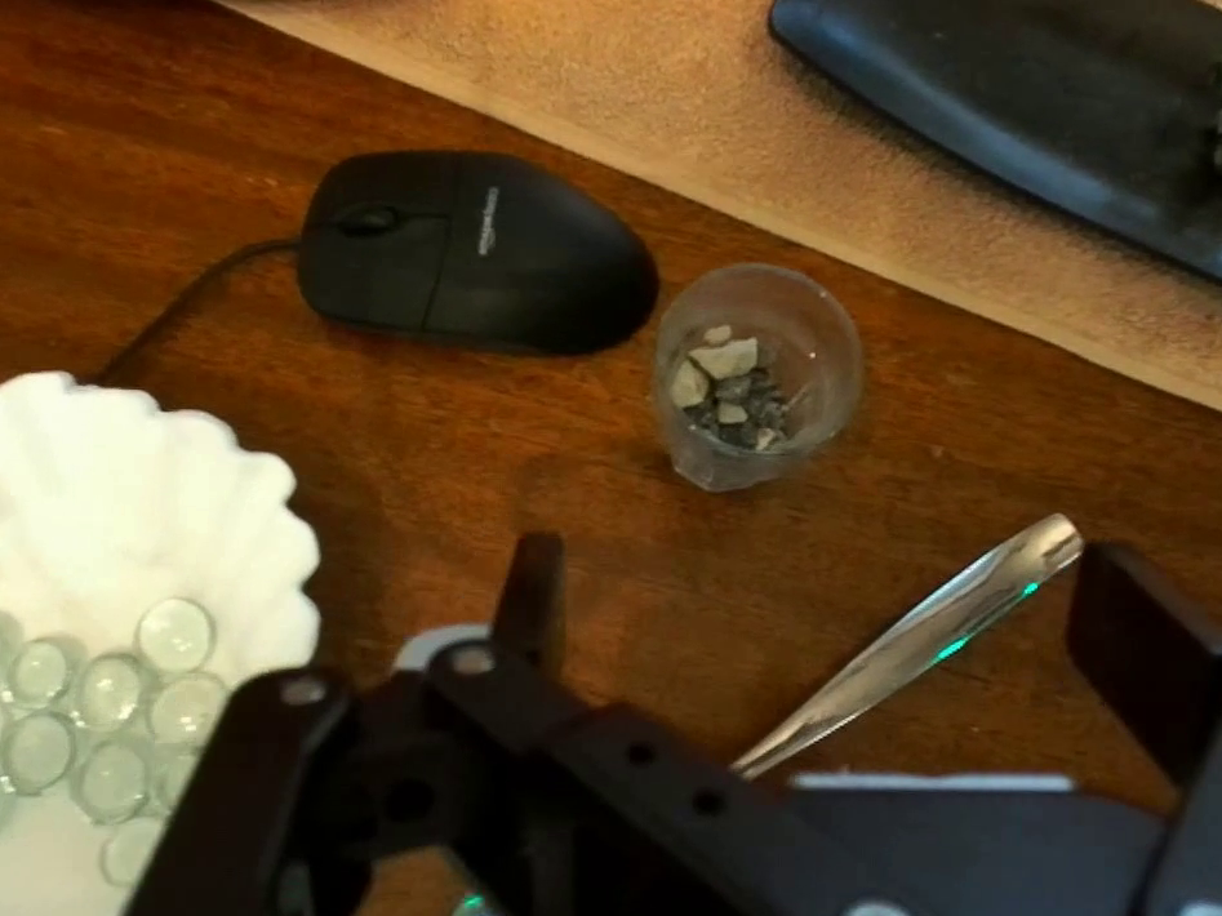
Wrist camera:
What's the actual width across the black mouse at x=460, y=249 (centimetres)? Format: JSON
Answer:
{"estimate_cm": 5.9}
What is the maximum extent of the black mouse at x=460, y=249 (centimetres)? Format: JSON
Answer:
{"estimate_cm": 10.6}
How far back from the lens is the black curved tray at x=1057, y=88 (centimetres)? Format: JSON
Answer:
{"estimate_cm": 32.2}
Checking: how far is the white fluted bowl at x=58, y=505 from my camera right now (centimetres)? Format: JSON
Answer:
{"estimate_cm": 24.5}
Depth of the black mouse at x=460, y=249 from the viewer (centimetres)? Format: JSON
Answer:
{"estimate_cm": 26.7}
